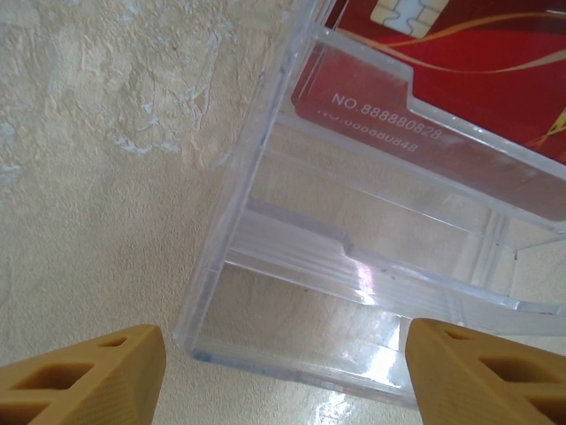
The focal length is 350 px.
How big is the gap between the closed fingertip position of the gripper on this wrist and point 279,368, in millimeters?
34

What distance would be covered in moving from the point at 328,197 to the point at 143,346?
0.074 meters

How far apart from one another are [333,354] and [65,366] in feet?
0.279

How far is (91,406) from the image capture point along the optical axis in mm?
62

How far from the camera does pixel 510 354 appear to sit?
2.79 inches

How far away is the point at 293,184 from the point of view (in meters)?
0.119

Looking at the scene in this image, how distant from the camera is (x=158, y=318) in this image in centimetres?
11.2

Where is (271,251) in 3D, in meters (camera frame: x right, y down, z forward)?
(-0.003, 0.014, 0.118)

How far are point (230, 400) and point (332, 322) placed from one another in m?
0.044

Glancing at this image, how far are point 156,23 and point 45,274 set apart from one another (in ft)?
0.283

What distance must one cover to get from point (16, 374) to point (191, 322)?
2.06 inches

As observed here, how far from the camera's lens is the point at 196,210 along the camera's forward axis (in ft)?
0.372

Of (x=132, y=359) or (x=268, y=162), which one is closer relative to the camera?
(x=132, y=359)

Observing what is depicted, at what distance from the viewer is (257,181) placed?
0.383ft

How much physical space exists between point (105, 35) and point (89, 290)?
0.080 m

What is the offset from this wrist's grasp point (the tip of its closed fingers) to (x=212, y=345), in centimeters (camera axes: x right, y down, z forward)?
(-2.3, 1.1, 2.2)

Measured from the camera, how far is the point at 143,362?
83mm

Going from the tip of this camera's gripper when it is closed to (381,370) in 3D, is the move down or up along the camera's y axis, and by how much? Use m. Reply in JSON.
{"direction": "down", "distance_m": 0.025}

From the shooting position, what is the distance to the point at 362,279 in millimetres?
125

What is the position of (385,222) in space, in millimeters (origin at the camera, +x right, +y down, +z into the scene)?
(39, 5, 126)

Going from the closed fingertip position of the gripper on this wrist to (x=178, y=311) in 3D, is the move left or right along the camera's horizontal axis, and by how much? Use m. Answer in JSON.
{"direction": "left", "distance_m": 0.034}

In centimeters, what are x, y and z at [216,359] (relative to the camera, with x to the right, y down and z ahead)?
(-2.1, 5.0, 11.6)

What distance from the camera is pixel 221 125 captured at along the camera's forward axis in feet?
0.374

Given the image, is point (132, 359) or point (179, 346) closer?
point (132, 359)
